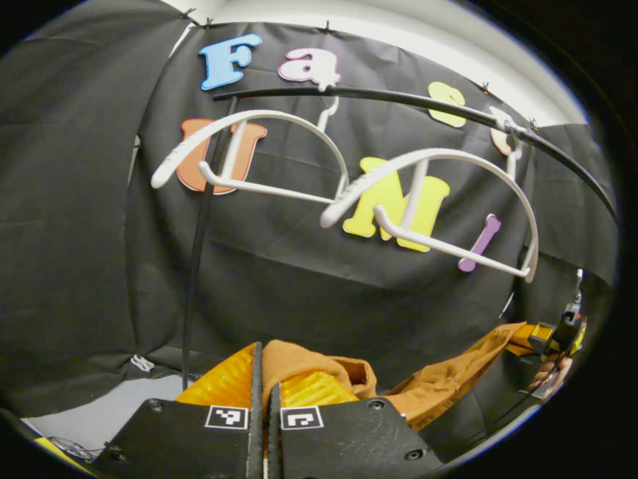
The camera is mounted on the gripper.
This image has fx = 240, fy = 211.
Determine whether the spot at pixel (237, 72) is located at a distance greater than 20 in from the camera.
Yes
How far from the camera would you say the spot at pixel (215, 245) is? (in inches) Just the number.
29.1
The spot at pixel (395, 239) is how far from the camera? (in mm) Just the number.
748
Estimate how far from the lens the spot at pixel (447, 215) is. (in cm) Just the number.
73.6
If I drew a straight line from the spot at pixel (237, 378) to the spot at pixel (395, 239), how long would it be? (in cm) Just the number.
72.3
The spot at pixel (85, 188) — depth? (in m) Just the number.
0.439
